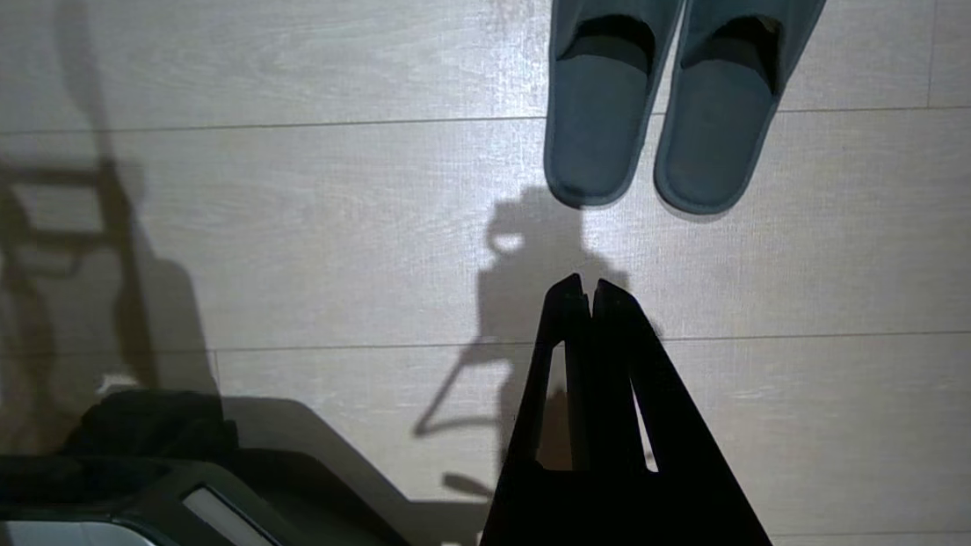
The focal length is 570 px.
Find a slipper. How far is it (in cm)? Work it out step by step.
Location: (743, 36)
Endpoints: (674, 71), (773, 113)
Span in pixels = √((773 − 674)² + (113 − 71)²) = 108 px
Actual span ≈ 8.9 cm
Depth = focal length × actual span ÷ span in pixels = 570 × 8.9 ÷ 108 = 47.0 cm
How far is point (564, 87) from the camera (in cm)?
47.0
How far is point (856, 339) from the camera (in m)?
0.515
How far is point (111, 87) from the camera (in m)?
0.483
